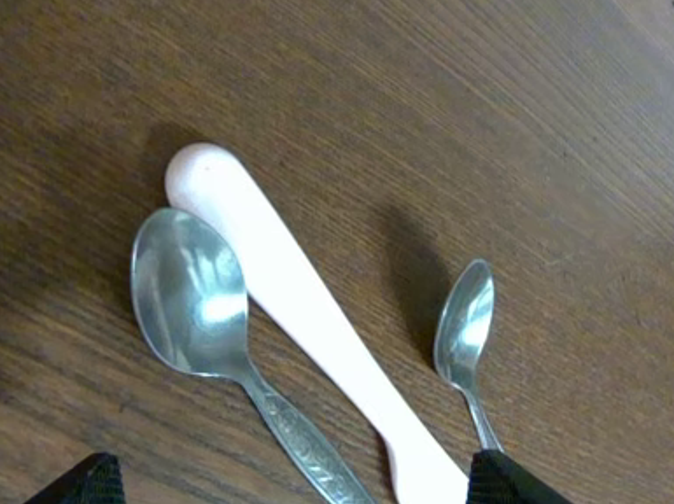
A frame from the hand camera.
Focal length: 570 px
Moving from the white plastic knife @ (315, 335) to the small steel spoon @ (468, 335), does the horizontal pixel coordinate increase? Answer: yes
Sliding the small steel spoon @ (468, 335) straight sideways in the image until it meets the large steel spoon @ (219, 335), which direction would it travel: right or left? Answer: left
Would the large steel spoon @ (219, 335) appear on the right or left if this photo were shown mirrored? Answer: right
